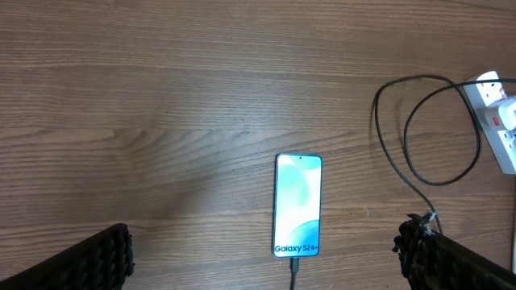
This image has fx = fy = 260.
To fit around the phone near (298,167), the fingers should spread 7.3 cm.
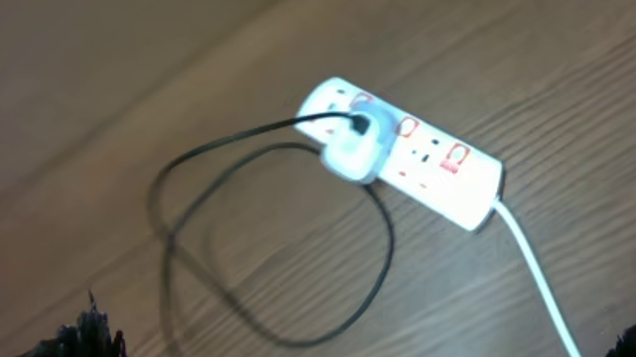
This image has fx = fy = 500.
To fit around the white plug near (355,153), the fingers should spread 5.2 cm.
